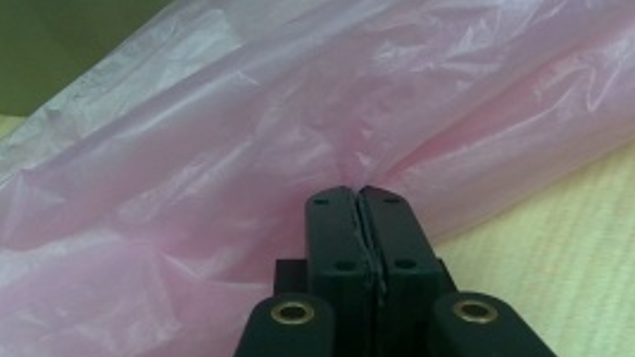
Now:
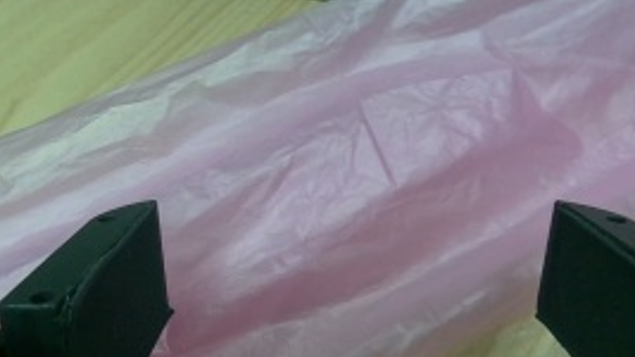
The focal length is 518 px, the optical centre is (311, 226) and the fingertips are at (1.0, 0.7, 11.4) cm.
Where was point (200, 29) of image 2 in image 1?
out of view
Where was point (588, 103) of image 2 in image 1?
[251, 264]
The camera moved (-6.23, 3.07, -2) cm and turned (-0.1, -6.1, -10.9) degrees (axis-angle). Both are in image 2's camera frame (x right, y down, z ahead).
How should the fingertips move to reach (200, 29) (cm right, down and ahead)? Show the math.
Same point in image 1: out of view, so can't triangulate
Estimated depth: about 18.2 cm
Right of the camera = (x - centre x) * depth / focal length = (200 - 311) * 18.2 / 518 = -3.9 cm
Down from the camera = (y - centre y) * depth / focal length = (29 - 226) * 18.2 / 518 = -6.9 cm
Offset = (right, down, depth) - fingertips = (-3.9, -6.9, 18.2) - (1.0, 0.7, 11.4) = (-4.9, -7.6, 6.8) cm
Between the fingers? no
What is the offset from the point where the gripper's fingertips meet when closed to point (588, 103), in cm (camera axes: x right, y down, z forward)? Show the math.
Same point in image 1: (251, 264)
Lens distortion: small
Without the rotation = (251, 264) rotated by (0.1, 6.1, 10.9) degrees = (300, 256)
Shift in x = 300 - 588 = -288 px
Pixels from centre = 300 - 311 = -11 px
Depth = (focal length * move right - pixels from centre * move ahead) / shift = (518 * (-6.23) - (-11) * (-2)) / (-288) = (-3227.14 - 22) / (-288) = -3249.14 / (-288) = 11.3 cm
Right of the camera = (x - centre x) * depth / focal length = (588 - 311) * 11.3 / 518 = 6.0 cm
Down from the camera = (y - centre y) * depth / focal length = (103 - 226) * 11.3 / 518 = -2.7 cm
Offset = (right, down, depth) - fingertips = (6.0, -2.7, 11.3) - (1.0, 0.7, 11.4) = (5.0, -3.4, -0.1) cm
Between the fingers? no
